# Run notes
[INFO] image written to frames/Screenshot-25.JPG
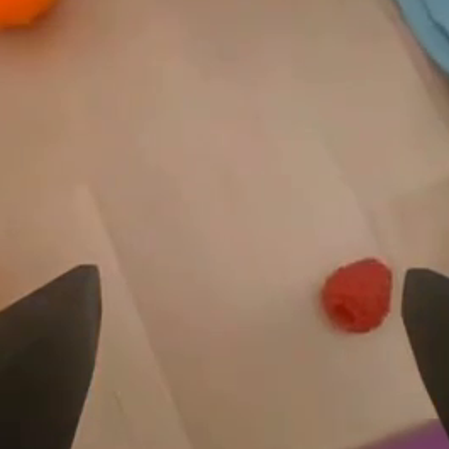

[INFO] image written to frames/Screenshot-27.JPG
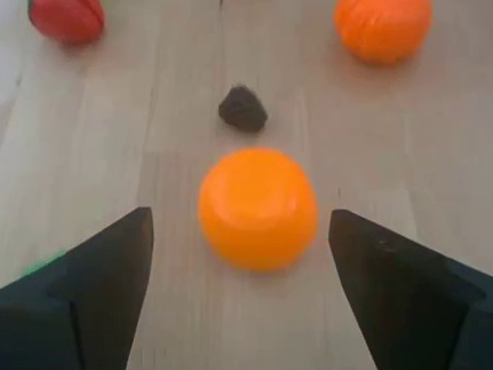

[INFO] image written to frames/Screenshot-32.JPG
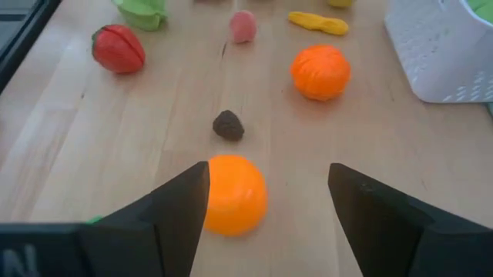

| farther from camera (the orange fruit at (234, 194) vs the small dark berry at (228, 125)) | The small dark berry. |
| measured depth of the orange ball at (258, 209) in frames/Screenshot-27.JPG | 0.145 m. |
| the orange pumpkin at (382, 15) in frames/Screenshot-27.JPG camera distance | 0.196 m. |
